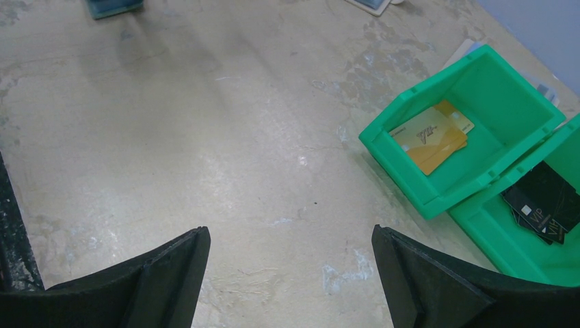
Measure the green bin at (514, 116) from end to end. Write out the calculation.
Physical size ≈ 18.7 cm
Opposite edges: (394, 181), (521, 77)
Size in the image = √((521 - 394)² + (181 - 77)²) = 164 px
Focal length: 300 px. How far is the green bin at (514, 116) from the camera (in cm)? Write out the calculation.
Depth = focal length · physical size / size in the image = 300 · 18.7 / 164 = 34.2 cm
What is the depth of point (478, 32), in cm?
46.6
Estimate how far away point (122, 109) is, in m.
0.36
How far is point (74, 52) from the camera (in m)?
0.39
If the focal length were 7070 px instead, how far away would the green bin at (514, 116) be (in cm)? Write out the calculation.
Depth = focal length · physical size / size in the image = 7070 · 18.7 / 164 = 806.2 cm
